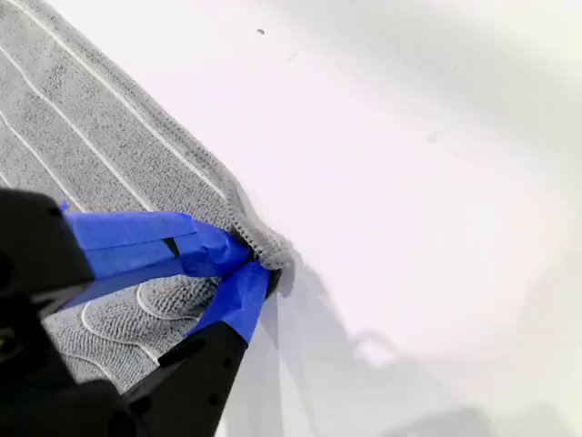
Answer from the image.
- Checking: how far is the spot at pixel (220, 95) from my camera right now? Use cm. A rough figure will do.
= 16
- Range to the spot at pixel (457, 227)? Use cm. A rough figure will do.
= 12
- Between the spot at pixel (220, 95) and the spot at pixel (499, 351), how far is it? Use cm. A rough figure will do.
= 13
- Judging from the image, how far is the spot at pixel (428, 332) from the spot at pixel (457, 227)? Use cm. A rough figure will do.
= 3
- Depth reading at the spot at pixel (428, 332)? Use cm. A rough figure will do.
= 13
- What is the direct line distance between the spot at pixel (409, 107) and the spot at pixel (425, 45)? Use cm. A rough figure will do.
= 2
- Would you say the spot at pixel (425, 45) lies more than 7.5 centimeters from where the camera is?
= yes
